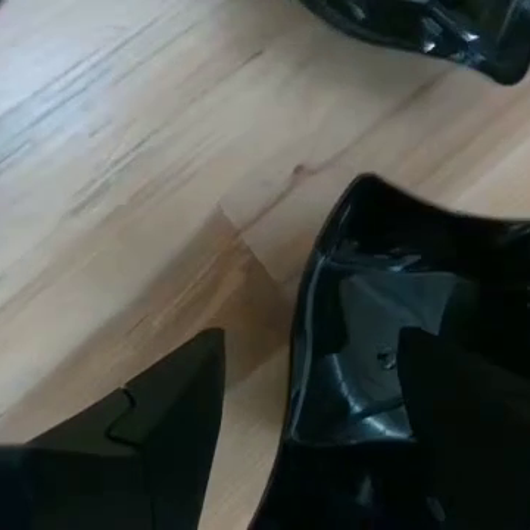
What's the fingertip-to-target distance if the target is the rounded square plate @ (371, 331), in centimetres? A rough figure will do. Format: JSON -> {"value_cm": 2}
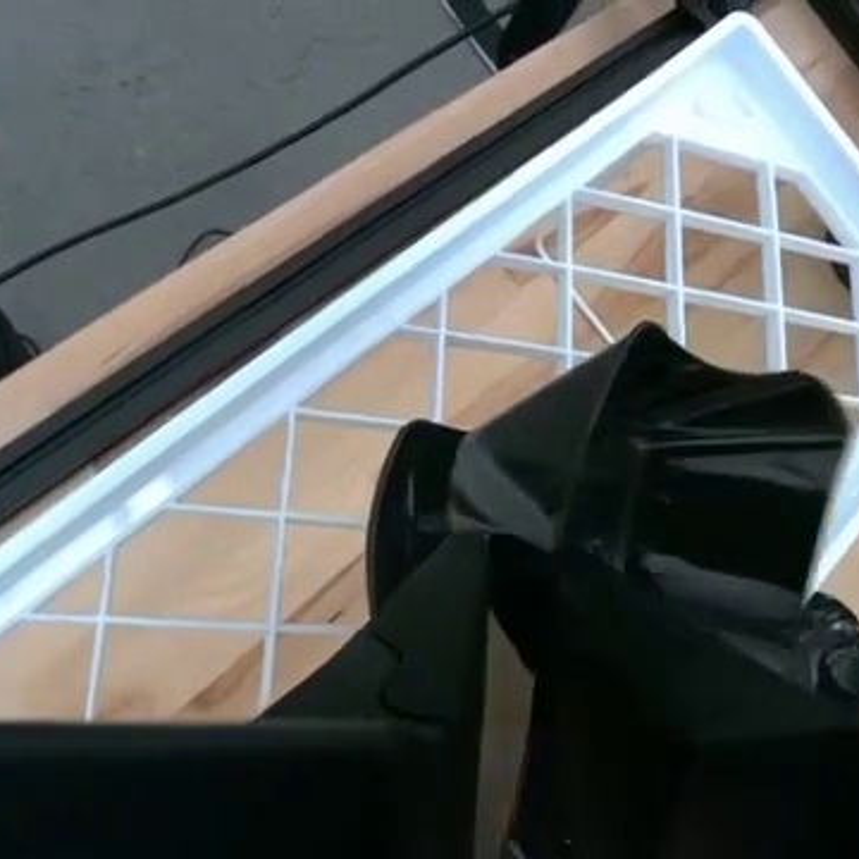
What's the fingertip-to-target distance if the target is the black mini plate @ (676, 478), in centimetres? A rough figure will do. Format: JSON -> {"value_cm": 3}
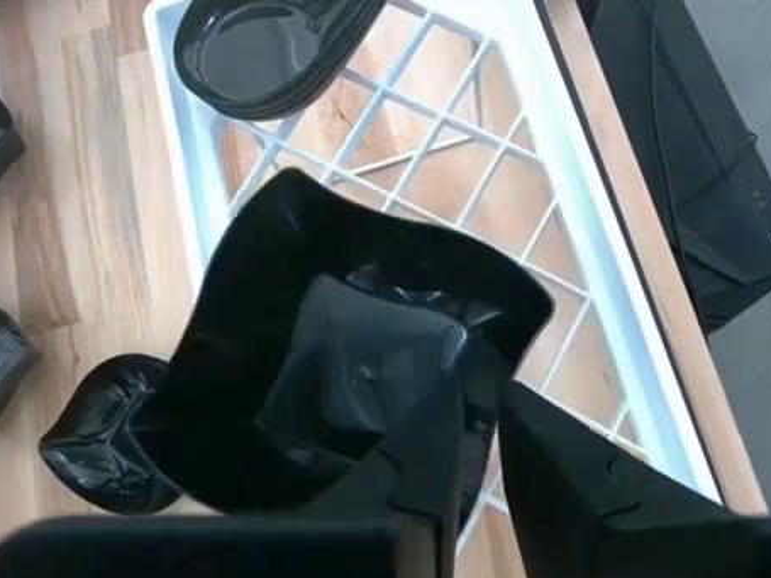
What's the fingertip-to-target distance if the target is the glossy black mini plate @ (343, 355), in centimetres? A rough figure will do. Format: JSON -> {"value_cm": 5}
